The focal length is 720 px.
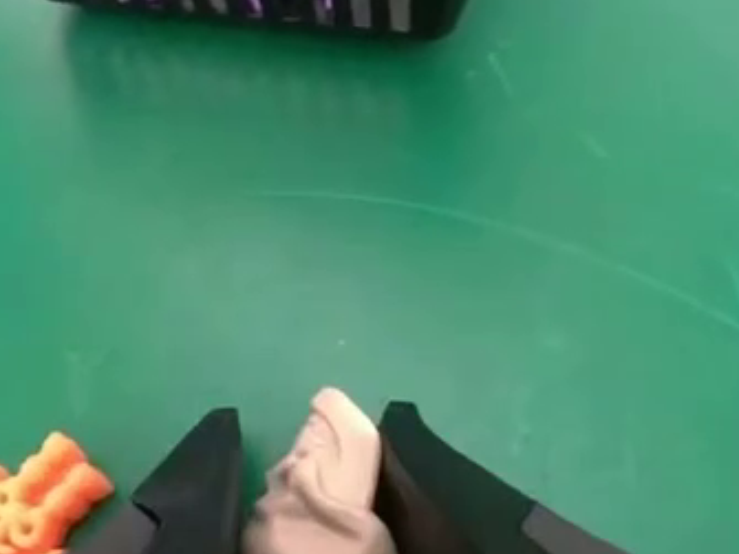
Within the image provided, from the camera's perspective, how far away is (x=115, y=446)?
105 millimetres

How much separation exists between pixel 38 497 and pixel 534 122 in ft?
0.32

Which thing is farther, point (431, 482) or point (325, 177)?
point (325, 177)

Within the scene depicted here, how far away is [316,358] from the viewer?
0.11m

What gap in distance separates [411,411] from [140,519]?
48mm

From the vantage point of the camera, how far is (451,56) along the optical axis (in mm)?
130

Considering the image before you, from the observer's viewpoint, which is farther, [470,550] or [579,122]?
[579,122]

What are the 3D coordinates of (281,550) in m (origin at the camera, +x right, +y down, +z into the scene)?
(-0.010, 0.031, 0.080)

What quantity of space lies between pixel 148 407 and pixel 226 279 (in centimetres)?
2.4

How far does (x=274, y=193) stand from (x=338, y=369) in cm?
3.2

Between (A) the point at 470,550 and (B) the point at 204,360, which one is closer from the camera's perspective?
(A) the point at 470,550

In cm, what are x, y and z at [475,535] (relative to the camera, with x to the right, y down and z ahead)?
(1.0, 2.5, 7.0)

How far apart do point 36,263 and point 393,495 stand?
0.236 feet

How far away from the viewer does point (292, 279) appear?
115 mm

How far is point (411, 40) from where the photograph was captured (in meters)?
0.13

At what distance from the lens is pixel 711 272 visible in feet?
0.38

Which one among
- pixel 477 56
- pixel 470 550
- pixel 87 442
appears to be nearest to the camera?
pixel 470 550

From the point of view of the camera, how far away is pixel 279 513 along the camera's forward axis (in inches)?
3.29

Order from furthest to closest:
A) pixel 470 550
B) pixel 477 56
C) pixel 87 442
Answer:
pixel 477 56, pixel 87 442, pixel 470 550

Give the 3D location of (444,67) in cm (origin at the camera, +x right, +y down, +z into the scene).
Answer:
(1.2, -3.6, 12.9)

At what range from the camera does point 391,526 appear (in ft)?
0.30

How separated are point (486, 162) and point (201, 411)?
0.06 m

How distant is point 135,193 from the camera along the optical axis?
0.12m
